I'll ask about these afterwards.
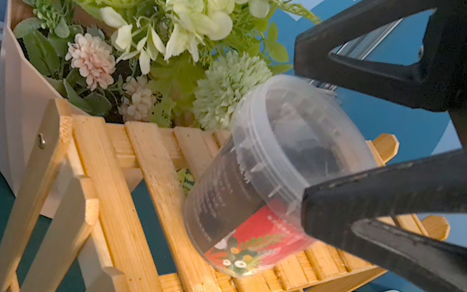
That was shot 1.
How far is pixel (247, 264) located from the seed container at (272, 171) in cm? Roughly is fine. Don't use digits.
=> five centimetres
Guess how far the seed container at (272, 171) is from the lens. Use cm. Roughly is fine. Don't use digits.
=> fourteen centimetres
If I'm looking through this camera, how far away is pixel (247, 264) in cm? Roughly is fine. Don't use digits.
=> eighteen centimetres
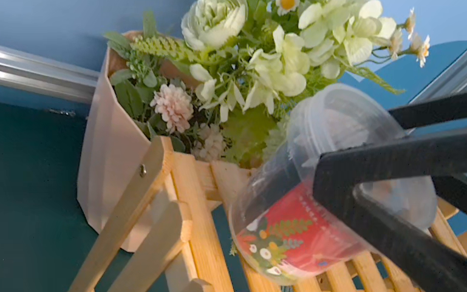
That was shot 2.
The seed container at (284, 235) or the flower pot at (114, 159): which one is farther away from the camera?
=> the flower pot
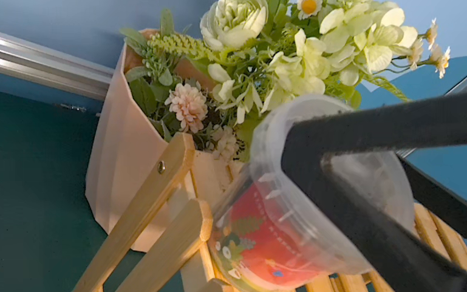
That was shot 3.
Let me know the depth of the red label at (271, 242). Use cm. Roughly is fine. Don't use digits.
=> sixteen centimetres
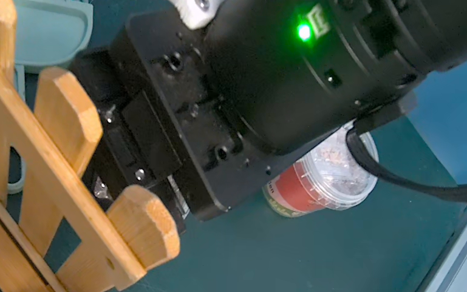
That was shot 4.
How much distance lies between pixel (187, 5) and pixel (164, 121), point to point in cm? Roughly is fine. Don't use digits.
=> four centimetres
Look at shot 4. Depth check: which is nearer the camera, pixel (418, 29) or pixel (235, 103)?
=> pixel (418, 29)
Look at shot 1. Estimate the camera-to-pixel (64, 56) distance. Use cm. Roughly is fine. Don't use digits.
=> thirty-five centimetres
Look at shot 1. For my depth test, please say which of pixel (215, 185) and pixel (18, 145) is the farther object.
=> pixel (18, 145)
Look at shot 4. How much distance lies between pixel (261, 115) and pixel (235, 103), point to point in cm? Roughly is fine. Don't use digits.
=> one centimetre
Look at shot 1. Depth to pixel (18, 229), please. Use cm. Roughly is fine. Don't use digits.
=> twenty-one centimetres
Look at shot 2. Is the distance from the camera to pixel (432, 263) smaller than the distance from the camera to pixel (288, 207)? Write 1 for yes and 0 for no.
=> 1
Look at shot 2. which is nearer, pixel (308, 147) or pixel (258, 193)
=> pixel (308, 147)
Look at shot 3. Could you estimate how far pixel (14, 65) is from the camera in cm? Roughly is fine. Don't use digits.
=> forty-seven centimetres
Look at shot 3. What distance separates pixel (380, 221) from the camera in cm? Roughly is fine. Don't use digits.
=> thirteen centimetres
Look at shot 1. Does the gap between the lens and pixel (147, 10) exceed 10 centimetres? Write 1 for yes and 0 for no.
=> 1
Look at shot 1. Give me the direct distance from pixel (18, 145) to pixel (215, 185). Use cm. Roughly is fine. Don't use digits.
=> twenty-five centimetres
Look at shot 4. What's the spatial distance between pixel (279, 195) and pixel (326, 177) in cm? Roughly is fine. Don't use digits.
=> four centimetres
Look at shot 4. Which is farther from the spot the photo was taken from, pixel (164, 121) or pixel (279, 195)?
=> pixel (279, 195)
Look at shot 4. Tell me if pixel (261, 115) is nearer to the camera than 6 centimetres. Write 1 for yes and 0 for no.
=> 0
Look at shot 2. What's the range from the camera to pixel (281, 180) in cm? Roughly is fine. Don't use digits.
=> sixteen centimetres
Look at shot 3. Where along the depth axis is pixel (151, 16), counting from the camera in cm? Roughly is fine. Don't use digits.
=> fifty-two centimetres
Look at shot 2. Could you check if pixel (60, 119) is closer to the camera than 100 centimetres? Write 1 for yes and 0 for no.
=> 1
